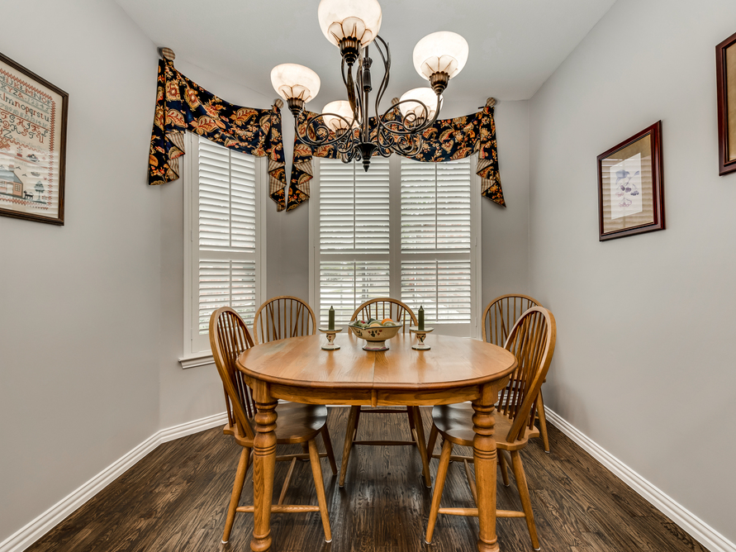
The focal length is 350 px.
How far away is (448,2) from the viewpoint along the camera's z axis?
1.98m

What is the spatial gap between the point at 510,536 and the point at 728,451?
35.6 inches

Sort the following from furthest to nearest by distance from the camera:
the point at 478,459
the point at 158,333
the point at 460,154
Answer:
the point at 460,154
the point at 158,333
the point at 478,459

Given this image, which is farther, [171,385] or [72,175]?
[171,385]

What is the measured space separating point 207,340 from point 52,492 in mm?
1176

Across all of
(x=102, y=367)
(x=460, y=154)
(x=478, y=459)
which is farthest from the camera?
(x=460, y=154)

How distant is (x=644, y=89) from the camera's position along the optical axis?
1.80 m

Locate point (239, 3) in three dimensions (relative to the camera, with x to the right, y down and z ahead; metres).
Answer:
(-0.73, -1.54, 2.02)

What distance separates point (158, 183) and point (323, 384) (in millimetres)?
1883

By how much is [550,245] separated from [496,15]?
1.60 metres

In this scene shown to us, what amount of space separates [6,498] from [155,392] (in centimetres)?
95

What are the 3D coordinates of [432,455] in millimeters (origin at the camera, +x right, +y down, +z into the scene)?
(344, 958, 1878)

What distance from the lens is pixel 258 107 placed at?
2929 millimetres

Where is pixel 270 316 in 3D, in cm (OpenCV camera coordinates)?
(-77, 32, 283)

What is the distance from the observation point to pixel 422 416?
2.85 m

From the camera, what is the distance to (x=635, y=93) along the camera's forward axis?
1.86 m

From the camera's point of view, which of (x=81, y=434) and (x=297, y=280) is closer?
(x=81, y=434)

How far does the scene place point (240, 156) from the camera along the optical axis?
2.80 meters

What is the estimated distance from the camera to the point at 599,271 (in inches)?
84.8

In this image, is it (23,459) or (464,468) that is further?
(464,468)

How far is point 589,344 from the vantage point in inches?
88.5

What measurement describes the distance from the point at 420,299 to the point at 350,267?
676 mm

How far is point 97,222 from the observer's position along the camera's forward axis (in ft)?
6.20
